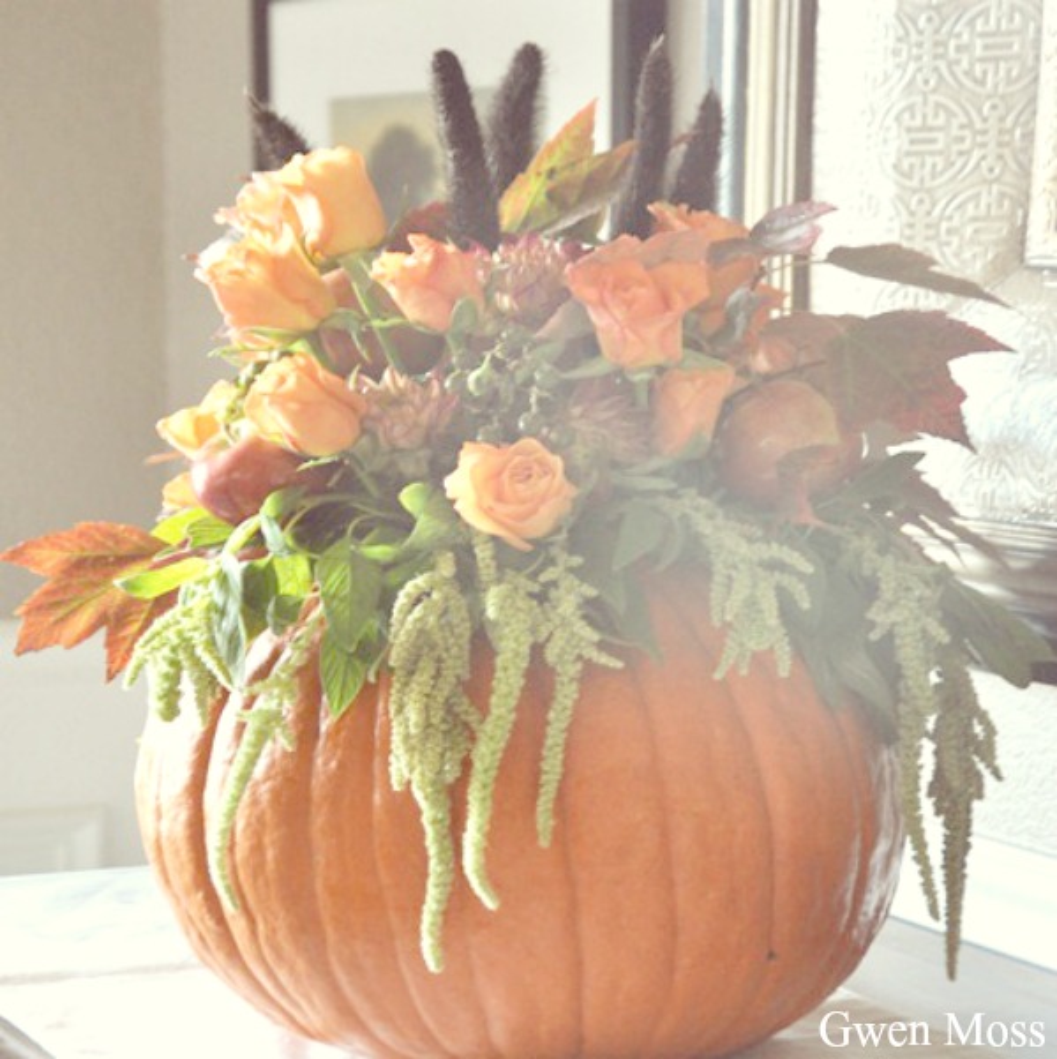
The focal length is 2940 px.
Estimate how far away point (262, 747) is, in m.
1.174
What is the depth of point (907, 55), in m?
1.569
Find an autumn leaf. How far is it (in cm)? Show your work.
Position in the image: (902, 371)
Opposite edges: (817, 373), (1008, 348)
Size in the image = √((1008 − 817)² + (373 − 348)²) = 193 px
Physical size ≈ 8.0 cm
Distance from the camera = focal length × physical size ÷ size in the image = 2940 × 8.0 ÷ 193 = 121.9 cm
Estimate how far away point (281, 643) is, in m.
1.223
